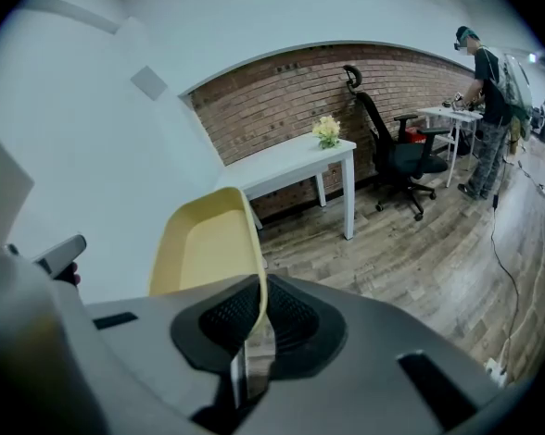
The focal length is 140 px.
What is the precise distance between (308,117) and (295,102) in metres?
0.164

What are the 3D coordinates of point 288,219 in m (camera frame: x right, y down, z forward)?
(0.176, 0.026, 1.516)

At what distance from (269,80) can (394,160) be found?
3.709 feet

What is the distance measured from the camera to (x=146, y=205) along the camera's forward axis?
49.7 cm

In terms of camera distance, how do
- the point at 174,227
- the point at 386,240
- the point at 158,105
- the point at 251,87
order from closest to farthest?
the point at 174,227 < the point at 158,105 < the point at 251,87 < the point at 386,240

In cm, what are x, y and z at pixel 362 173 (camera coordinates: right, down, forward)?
(100.1, -47.4, 135.7)

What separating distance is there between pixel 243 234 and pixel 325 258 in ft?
3.359

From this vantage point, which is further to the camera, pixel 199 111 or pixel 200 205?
pixel 199 111

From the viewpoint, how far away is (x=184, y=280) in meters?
0.150

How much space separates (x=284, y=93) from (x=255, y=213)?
115.1 centimetres

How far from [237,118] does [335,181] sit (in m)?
1.116

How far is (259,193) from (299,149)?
378 mm

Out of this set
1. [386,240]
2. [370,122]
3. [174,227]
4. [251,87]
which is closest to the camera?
[174,227]

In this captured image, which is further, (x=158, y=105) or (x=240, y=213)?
(x=158, y=105)

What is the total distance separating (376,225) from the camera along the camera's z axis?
1.055 metres

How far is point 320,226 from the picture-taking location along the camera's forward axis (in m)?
1.293

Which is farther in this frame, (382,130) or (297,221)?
(297,221)

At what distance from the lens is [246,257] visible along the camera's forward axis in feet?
0.515

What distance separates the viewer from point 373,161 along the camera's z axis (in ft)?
3.576

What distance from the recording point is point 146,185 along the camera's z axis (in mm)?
522

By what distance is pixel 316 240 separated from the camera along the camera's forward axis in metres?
1.200

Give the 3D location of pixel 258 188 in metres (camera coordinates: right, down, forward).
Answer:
(-0.074, -0.152, 0.713)

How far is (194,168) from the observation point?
3.108 ft
